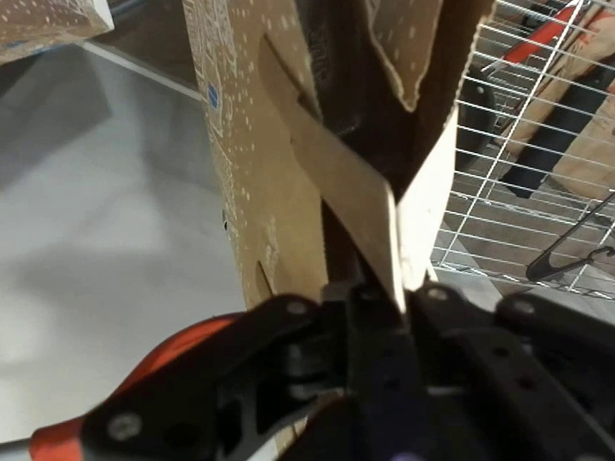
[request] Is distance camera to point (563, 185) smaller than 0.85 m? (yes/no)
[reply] No
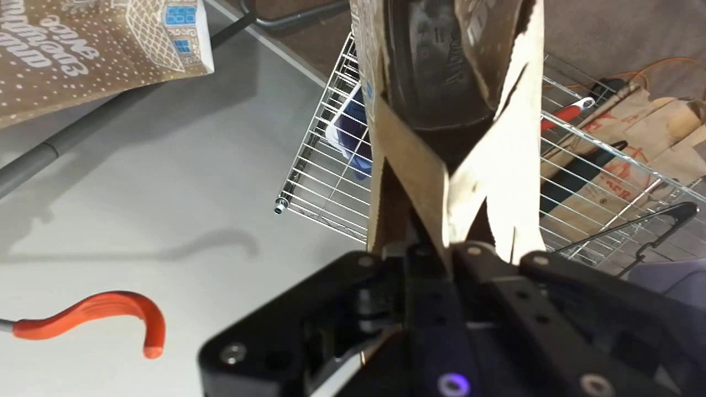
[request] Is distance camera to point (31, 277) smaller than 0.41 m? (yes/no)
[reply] No
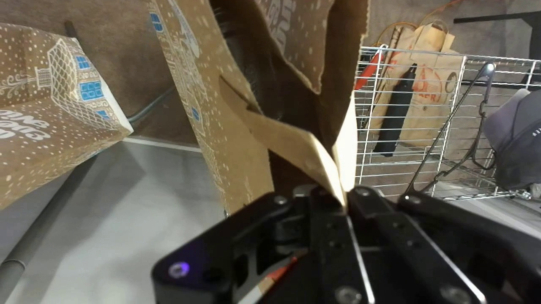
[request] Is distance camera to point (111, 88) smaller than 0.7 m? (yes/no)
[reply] No
